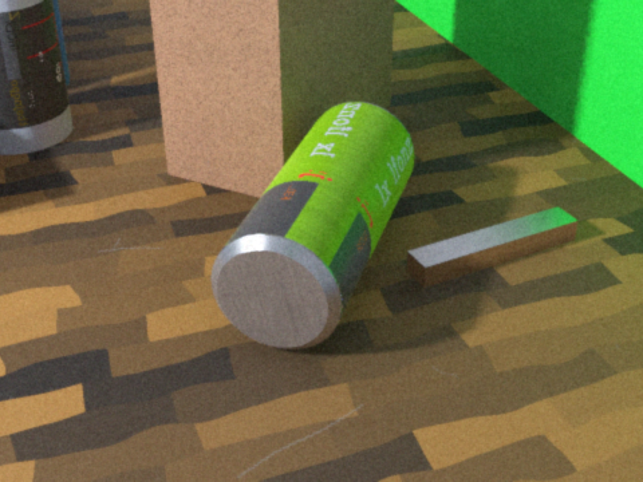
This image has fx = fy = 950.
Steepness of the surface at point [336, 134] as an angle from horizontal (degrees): 4
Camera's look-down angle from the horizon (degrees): 32
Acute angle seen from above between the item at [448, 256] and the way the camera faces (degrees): 63
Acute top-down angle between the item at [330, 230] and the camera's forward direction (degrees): 18
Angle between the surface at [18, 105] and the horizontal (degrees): 90
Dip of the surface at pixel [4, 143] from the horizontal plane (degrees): 90
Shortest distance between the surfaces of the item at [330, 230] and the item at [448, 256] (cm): 1.4
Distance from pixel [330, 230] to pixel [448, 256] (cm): 7.4
